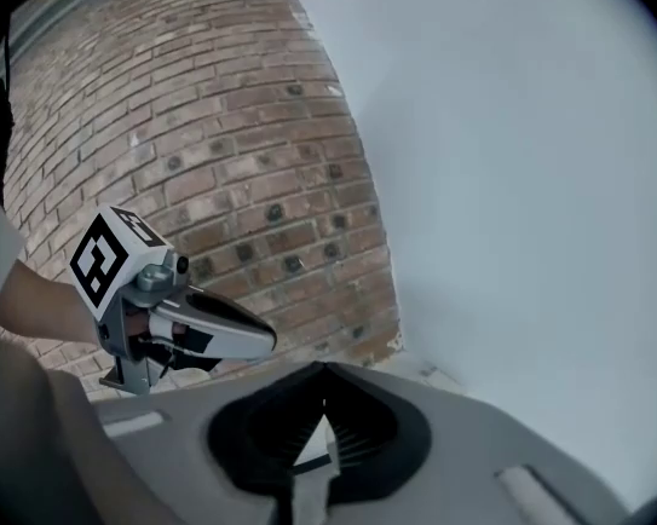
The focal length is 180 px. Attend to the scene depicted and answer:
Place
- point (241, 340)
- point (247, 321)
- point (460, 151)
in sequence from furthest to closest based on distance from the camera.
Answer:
point (460, 151) > point (247, 321) > point (241, 340)

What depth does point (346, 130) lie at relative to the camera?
1.344 feet

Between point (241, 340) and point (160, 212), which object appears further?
point (160, 212)

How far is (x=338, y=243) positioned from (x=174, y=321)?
0.369m

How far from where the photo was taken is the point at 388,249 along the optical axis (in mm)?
488

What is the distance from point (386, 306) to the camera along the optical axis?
51.3cm

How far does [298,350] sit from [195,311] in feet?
1.202

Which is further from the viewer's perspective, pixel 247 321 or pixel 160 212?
pixel 160 212

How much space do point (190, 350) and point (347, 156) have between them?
1.569 ft

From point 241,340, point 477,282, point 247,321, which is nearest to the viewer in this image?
point 241,340

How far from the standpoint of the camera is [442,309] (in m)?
0.358

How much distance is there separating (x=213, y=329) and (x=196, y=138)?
0.420 m

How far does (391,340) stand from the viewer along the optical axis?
541 millimetres

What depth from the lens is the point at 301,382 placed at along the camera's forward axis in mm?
82

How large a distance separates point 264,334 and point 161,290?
105 mm

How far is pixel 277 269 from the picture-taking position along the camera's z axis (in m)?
0.401

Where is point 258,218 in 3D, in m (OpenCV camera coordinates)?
(-0.150, -0.096, 0.374)

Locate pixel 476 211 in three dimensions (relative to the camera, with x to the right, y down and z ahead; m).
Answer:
(0.224, -0.081, 0.231)

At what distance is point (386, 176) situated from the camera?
0.397m

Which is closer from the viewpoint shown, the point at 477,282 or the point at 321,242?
the point at 477,282

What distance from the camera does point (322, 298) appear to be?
1.461 ft

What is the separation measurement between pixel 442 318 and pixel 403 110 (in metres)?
0.436

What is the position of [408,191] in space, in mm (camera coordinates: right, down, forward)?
(165, -148, 352)
